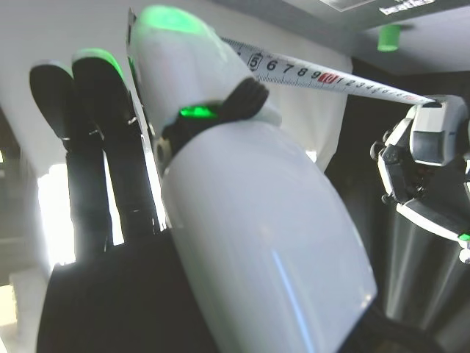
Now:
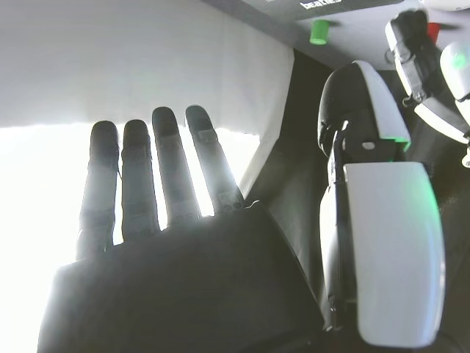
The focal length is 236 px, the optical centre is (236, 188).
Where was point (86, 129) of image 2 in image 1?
hidden
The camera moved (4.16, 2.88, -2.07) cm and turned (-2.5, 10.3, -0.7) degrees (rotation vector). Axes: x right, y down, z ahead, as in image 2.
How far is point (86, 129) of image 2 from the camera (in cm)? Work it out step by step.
Same point in image 1: hidden, so can't triangulate
Depth by eye: about 45.3 cm
